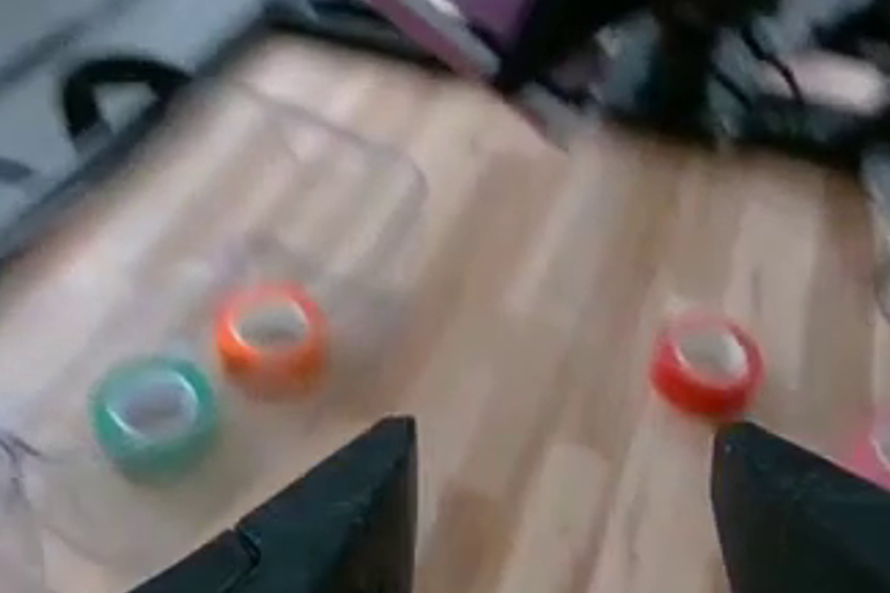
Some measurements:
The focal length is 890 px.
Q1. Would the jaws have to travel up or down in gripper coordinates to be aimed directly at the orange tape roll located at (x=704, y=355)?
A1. down

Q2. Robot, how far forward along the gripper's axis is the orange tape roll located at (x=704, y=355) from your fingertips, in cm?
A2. about 40.3 centimetres

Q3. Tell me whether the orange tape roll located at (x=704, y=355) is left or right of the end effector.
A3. right

